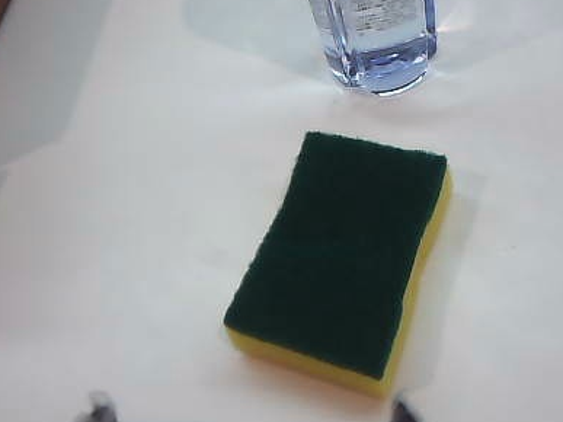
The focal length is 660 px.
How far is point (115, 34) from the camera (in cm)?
42.5
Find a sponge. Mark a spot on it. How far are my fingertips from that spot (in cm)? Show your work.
Where the fingertips would meet: at (256, 408), depth ≈ 9.6 cm
Sponge: at (320, 306), depth ≈ 26.5 cm
Ahead = object depth − fingertip depth = 26.5 − 9.6 = 16.9 cm
Right of the fingertips ≈ 1.0 cm
Down from the fingertips ≈ 2.5 cm
Straight-line distance = √(ahead² + right² + down²) = √(16.9² + 1.0² + 2.5²) = 17.1 cm
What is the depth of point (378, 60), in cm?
33.6
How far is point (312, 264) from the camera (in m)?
0.276
